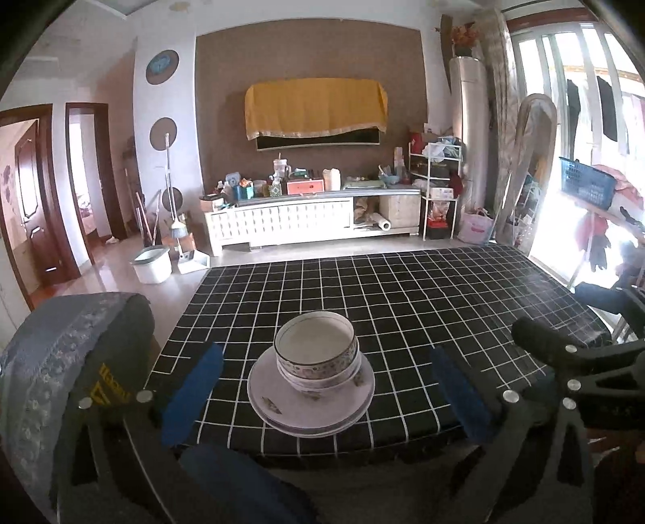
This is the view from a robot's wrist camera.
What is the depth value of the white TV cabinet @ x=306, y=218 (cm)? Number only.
190
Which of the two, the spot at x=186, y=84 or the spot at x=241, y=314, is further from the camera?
spot at x=186, y=84
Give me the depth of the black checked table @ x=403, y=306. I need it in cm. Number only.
56
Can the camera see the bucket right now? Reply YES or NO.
YES.
